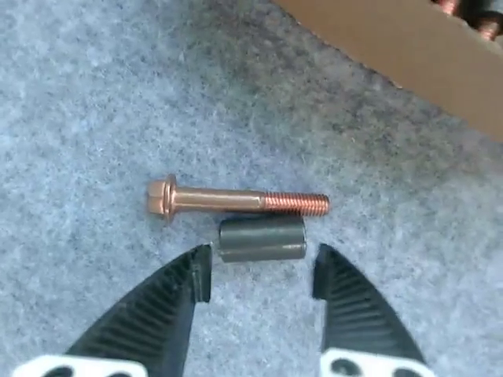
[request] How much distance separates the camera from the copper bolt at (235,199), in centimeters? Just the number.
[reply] 15.0
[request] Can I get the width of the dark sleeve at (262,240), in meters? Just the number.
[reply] 0.018
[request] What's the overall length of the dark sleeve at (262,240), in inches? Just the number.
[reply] 1.4
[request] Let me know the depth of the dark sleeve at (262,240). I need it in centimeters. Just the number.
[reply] 14.9
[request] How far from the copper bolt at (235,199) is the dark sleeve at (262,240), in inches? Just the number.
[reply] 0.8
